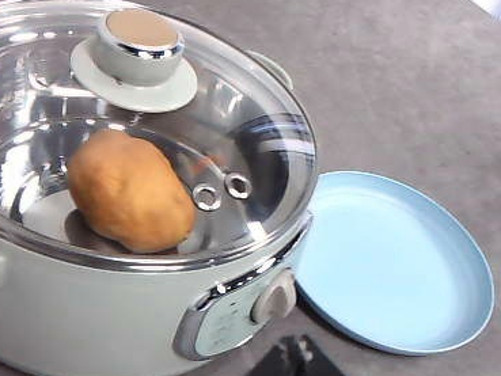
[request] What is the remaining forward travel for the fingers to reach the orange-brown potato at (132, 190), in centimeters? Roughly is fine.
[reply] ~26 cm.
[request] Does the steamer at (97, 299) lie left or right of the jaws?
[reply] Left.
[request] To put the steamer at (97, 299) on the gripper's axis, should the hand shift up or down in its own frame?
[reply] Down.
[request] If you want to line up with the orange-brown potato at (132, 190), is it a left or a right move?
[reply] Left.
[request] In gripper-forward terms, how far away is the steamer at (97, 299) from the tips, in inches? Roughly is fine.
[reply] ~6 in.
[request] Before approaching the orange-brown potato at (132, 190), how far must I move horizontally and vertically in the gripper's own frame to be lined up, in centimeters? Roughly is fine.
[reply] Left: 10 cm and down: 4 cm.
